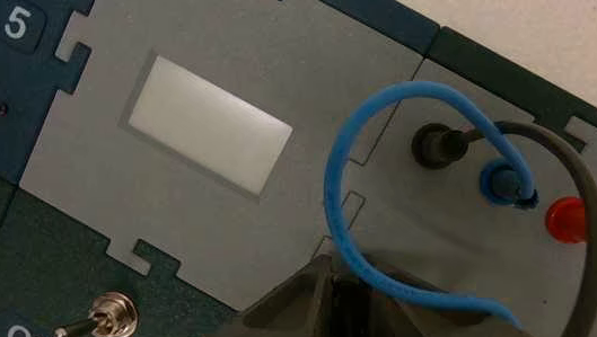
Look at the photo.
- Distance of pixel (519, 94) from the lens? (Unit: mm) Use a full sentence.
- Relative to the camera, pixel (519, 94) sits at a depth of 138 millimeters.
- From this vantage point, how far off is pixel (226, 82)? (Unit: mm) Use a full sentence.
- From the viewpoint of this photo, pixel (226, 82) is 151 millimeters away.
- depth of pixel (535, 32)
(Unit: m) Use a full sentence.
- From the lens, pixel (535, 32) is about 0.216 meters away.
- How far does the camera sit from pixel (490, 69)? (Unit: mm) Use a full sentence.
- Measured from the camera, pixel (490, 69) is 139 millimeters away.
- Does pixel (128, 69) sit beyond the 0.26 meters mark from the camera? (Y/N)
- N
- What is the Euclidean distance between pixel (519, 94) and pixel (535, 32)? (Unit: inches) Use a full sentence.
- Measured in 3D, the distance from pixel (519, 94) to pixel (535, 32) is 3.9 inches.
